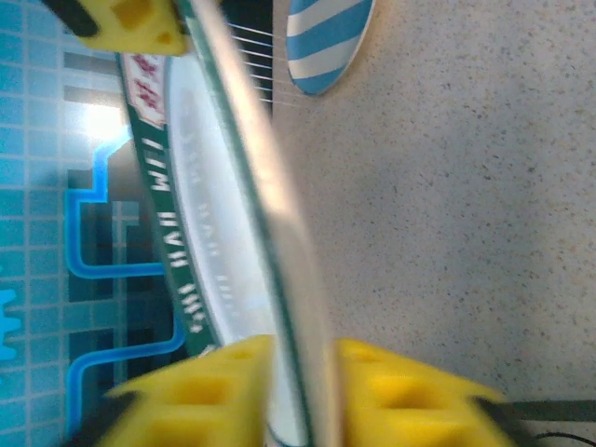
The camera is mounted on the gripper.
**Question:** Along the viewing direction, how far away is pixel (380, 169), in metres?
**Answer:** About 0.373 metres from the camera.

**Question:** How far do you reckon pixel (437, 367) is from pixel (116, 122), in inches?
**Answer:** approx 19.2 inches

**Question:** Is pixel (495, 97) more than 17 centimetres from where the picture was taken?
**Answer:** Yes

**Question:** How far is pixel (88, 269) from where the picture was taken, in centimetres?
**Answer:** Around 48.0 centimetres.

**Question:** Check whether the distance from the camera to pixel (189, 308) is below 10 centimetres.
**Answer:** No

